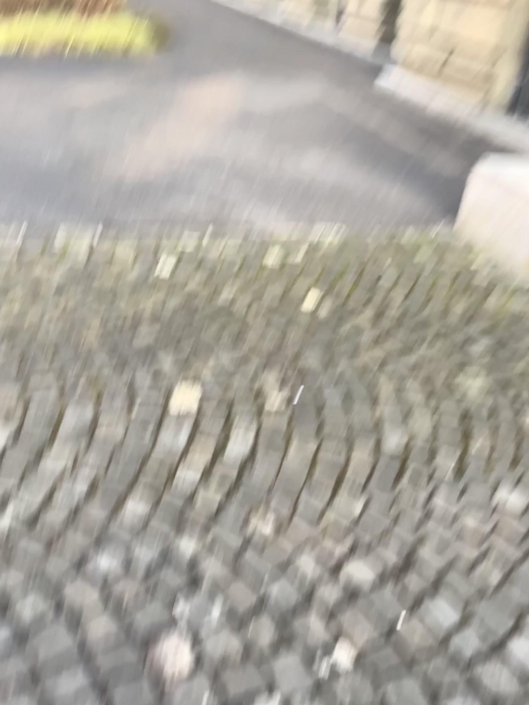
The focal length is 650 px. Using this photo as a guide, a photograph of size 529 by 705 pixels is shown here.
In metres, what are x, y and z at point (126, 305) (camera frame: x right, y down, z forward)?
(-0.54, -0.18, 2.57)

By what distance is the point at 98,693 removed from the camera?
130 cm

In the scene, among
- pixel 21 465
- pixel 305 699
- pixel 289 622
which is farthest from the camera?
pixel 21 465

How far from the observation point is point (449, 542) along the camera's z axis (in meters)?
1.74

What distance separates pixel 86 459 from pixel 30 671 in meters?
0.62

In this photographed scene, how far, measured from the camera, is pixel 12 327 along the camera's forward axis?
7.77 ft

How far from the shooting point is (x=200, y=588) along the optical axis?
154 cm

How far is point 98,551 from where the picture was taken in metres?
1.60

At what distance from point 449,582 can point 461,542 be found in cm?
13

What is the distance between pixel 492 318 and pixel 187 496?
1.60 metres

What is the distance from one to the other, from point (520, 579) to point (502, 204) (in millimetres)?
2168

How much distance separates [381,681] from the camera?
1441 millimetres

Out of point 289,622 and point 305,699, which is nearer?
point 305,699

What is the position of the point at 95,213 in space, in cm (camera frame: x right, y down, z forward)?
(-107, -88, 413)

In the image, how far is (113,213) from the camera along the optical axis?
4.18m

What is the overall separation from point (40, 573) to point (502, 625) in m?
1.08

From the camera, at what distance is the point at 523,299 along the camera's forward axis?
2.75 meters

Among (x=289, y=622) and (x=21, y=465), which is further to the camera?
(x=21, y=465)

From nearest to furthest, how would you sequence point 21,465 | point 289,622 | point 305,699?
1. point 305,699
2. point 289,622
3. point 21,465

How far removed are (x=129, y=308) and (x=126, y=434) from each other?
0.77 m

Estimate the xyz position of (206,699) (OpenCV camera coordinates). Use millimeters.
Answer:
(-114, 679, 1294)

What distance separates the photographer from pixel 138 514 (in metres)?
1.71
